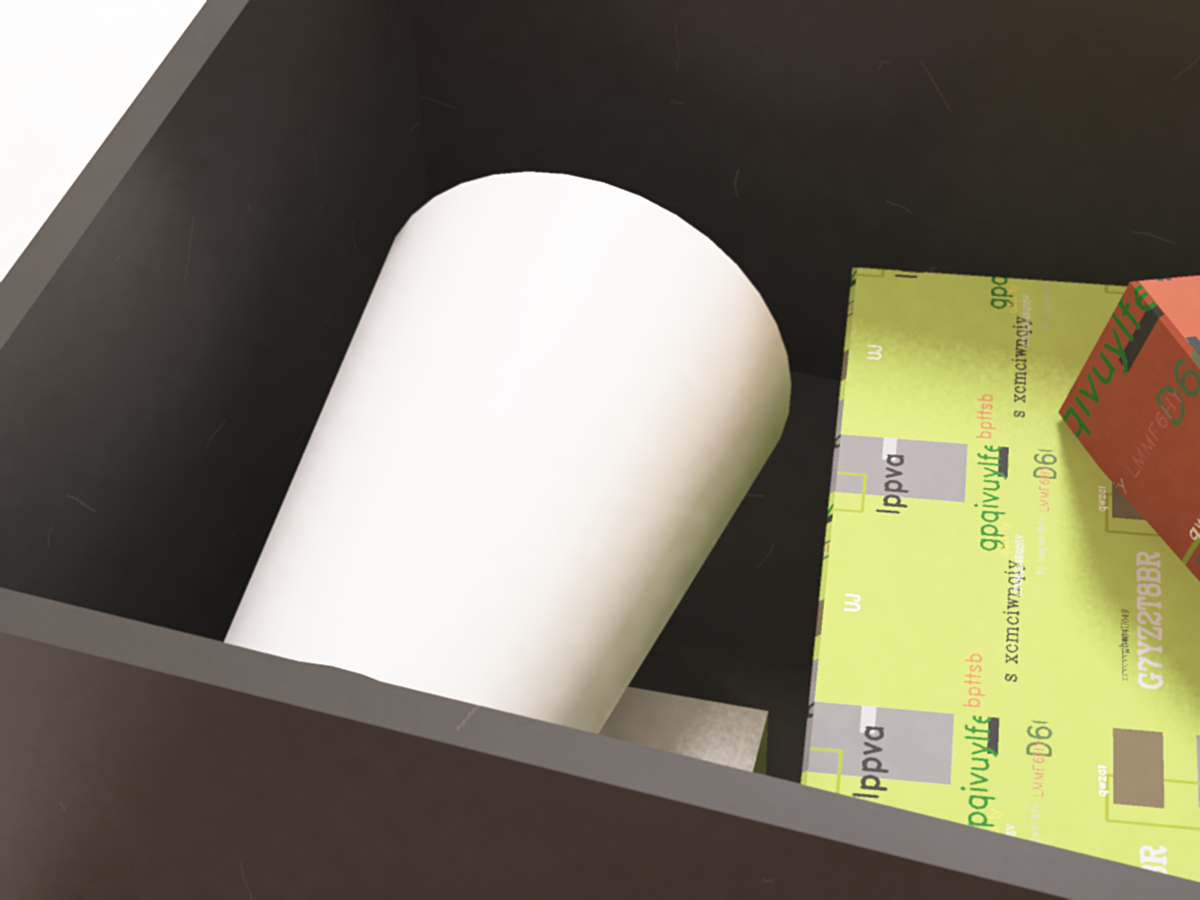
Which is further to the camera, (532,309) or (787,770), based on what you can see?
(787,770)

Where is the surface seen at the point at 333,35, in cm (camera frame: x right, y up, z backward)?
(-4.6, 7.2, -45.7)

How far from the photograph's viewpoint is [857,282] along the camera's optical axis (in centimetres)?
43.7

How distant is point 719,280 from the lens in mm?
422

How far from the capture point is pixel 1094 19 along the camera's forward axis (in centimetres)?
44.6

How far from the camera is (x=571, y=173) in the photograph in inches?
20.00

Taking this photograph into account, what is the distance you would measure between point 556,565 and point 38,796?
0.265 feet

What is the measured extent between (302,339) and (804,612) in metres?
0.104

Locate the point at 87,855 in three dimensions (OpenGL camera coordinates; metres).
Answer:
(-0.070, -0.055, -0.358)

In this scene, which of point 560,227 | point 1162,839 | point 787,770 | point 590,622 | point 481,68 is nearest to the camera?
point 1162,839

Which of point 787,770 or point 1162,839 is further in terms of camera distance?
point 787,770

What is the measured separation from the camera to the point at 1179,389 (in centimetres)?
38.9

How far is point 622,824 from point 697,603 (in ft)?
0.564

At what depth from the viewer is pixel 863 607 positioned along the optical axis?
0.387 meters

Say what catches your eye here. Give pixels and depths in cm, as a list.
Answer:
- cup (523, 451): 38.9 cm

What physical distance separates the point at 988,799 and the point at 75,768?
0.404 ft

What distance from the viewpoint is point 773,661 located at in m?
0.473

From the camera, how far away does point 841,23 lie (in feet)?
1.519
